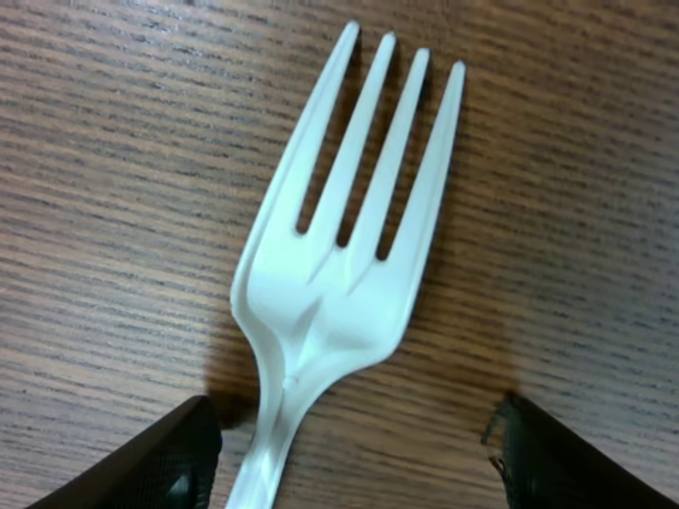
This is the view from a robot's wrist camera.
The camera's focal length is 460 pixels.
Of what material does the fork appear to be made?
The fork appears to be made of plastic.

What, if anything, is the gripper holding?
Nothing; its jaws are open.

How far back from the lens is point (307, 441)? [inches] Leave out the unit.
4.0

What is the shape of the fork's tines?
Long, narrow and tapered

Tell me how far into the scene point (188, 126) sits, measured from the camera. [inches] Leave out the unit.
3.1

